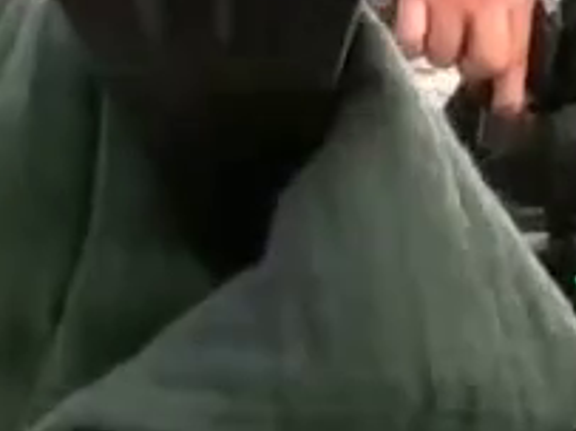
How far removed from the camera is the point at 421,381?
9.1cm

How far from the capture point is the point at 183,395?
0.305 ft

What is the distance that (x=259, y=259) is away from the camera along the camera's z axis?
0.344 ft

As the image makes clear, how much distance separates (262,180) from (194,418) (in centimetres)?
2.7

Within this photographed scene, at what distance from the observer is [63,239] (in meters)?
0.108

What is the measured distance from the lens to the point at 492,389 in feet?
0.310

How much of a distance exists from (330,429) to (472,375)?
0.62 inches

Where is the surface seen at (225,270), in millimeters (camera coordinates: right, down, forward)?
(-7, 7, 106)

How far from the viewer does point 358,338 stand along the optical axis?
9.1cm

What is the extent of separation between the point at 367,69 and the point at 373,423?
0.121 ft

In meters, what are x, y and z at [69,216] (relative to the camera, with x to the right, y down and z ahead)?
(-0.026, 0.000, 0.107)

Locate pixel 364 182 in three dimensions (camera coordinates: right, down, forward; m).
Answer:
(0.008, -0.003, 0.095)

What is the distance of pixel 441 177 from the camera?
9.8 cm

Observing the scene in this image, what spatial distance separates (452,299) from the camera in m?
0.095

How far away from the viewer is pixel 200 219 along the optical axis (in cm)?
10.4

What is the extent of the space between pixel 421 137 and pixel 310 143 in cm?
1.2
